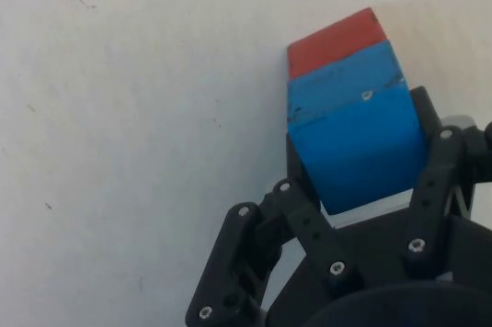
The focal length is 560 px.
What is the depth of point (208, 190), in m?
0.36
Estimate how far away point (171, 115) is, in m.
0.33
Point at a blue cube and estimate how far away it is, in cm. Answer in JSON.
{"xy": [355, 129], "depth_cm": 20.0}
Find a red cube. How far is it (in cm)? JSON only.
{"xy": [333, 40], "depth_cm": 27.5}
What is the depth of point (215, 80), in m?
0.32
